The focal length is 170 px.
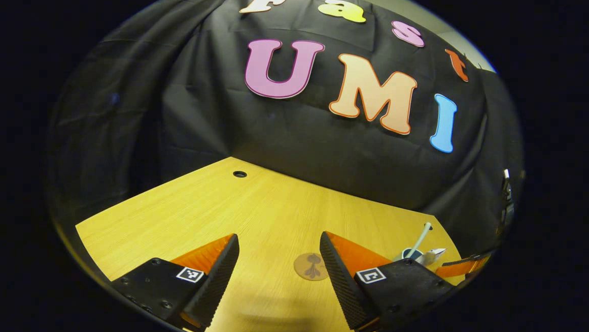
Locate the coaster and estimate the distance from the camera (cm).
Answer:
[311, 266], 27.2 cm

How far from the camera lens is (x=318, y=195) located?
582 mm

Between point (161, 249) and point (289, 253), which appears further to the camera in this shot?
point (289, 253)

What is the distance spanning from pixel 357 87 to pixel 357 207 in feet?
1.639

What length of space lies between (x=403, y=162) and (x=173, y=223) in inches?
31.03

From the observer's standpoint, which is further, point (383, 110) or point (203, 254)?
point (383, 110)

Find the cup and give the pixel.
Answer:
[411,254]

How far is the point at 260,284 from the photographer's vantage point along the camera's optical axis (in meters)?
0.205

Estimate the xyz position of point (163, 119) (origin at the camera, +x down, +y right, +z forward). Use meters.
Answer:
(-0.294, -0.708, 0.641)

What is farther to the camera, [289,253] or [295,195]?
[295,195]

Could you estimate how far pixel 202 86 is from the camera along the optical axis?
588 millimetres

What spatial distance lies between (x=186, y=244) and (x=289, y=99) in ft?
1.993

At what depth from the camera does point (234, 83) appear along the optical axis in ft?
1.913

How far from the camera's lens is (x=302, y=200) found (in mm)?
527

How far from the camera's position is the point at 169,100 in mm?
607

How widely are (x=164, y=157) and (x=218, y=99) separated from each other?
49.3cm

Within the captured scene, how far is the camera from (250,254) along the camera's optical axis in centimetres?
26.8

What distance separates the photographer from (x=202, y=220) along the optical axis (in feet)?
1.030

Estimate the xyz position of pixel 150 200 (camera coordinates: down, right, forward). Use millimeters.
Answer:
(102, -375, 294)
